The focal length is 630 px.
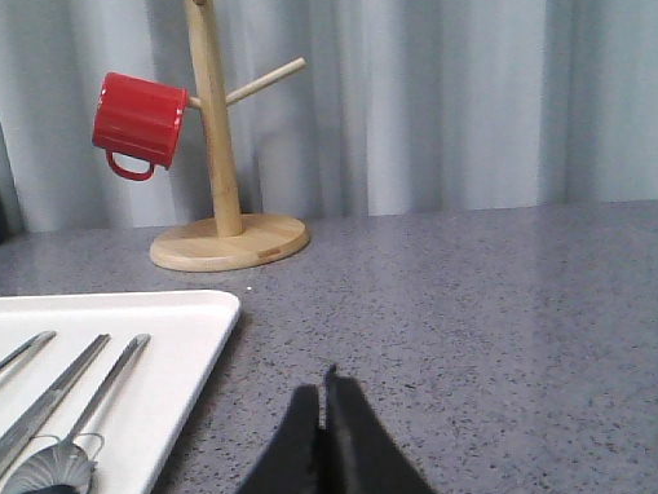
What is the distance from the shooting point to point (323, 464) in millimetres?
88

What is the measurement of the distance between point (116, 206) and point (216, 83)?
22.5cm

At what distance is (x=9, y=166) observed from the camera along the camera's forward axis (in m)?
0.69

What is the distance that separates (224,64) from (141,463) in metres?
0.45

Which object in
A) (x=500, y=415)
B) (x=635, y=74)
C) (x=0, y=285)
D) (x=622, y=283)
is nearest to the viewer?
(x=500, y=415)

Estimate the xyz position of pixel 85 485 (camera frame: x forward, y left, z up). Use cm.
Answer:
(27.0, 10.3, -10.2)

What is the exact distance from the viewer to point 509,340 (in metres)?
0.39

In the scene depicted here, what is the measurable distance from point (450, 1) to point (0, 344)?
0.49 m

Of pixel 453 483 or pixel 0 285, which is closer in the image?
pixel 453 483

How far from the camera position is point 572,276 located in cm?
47.7

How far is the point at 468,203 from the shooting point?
68.3 centimetres

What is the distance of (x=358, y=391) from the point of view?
10.8cm

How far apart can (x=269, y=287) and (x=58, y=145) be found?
34.6cm

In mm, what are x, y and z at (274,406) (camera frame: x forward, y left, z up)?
(331, 28, -83)

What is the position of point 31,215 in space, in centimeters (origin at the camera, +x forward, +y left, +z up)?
(70.4, 33.0, 3.5)

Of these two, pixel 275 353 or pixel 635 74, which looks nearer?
pixel 275 353

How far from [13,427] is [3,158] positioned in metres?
0.46

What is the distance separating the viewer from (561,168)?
67.4cm

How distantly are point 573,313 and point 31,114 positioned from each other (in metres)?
0.57

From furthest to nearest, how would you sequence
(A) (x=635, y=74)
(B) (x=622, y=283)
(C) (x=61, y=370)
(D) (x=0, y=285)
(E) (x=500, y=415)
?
(A) (x=635, y=74) > (D) (x=0, y=285) > (B) (x=622, y=283) > (C) (x=61, y=370) > (E) (x=500, y=415)

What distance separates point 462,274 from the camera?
494mm

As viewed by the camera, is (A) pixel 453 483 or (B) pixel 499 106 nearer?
(A) pixel 453 483

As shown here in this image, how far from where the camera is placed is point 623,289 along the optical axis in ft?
1.48
